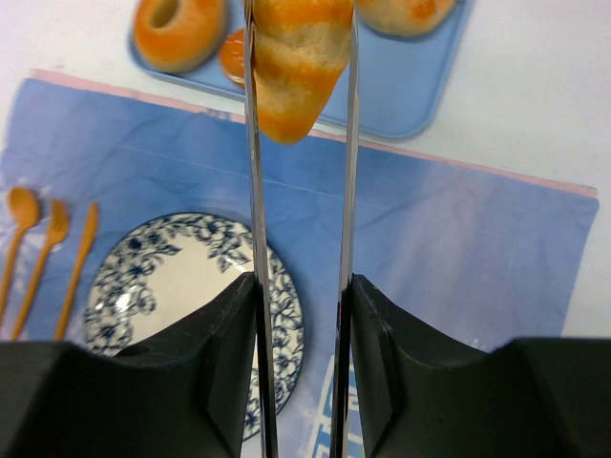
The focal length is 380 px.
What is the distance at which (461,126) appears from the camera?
32.3 centimetres

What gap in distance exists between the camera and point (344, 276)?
1.085ft

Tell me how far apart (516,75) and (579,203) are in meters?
0.12

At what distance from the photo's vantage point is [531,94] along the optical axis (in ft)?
1.02

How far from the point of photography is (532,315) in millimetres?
306

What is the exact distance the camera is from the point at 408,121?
0.33 meters

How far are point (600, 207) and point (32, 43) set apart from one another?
0.58 meters

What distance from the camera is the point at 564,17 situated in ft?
1.01

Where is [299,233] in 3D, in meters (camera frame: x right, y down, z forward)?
(-0.003, 0.005, 0.343)

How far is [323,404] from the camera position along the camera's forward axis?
335 mm

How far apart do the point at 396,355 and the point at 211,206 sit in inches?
12.25

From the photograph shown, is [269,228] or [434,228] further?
[269,228]

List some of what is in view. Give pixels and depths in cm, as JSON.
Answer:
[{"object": "ridged golden croissant", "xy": [297, 66], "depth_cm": 18.8}, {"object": "patterned blue-and-white plate", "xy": [172, 234], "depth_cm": 35.7}, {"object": "blue tray", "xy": [406, 91], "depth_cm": 33.0}]

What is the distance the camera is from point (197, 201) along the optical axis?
36.2cm

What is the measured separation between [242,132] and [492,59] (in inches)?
9.00

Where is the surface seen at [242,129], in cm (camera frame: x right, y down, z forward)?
(-5.7, -9.3, 35.8)

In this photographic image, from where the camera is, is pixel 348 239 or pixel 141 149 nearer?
pixel 348 239
